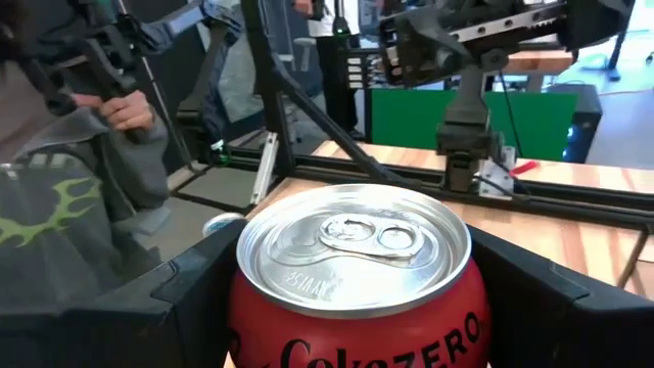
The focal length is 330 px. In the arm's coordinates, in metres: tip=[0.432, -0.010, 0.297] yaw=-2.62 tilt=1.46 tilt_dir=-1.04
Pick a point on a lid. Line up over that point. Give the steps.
Lid: at (353, 250)
Where the gripper would land: (357, 237)
Offset right in the image ~ -0.002 m
Offset up in the image ~ -0.028 m
Image right, in the arm's axes = (cos(yaw), sin(yaw)) = (cos(-2.62), sin(-2.62)) = (-0.867, -0.498)
Image up, in the arm's axes = (-sin(yaw), cos(yaw)) = (0.498, -0.867)
Move = offset right * image right + offset up * image up = -0.002 * (-0.867, -0.498) + (-0.028) * (0.498, -0.867) = (-0.012, 0.025) m
New position = tip + move = (0.432, -0.010) + (-0.012, 0.025) = (0.420, 0.015) m
Distance to move = sqrt((-0.012)**2 + 0.025**2) = 0.028 m
Lined up before the move (within 0.02 m)? 0.028 >= 0.02, so no
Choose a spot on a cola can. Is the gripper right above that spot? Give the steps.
Cola can: at (360, 292)
Where the gripper would land: (357, 237)
Offset right in the image ~ -0.001 m
Offset up in the image ~ -0.038 m
Image right, in the arm's axes = (cos(yaw), sin(yaw)) = (cos(-2.62), sin(-2.62)) = (-0.867, -0.498)
Image up, in the arm's axes = (-sin(yaw), cos(yaw)) = (0.498, -0.867)
Move = offset right * image right + offset up * image up = -0.001 * (-0.867, -0.498) + (-0.038) * (0.498, -0.867) = (-0.018, 0.033) m
New position = tip + move = (0.432, -0.010) + (-0.018, 0.033) = (0.414, 0.023) m
Distance to move = sqrt((-0.018)**2 + 0.033**2) = 0.038 m
Lined up (within 0.02 m)? 0.038 >= 0.02, so no
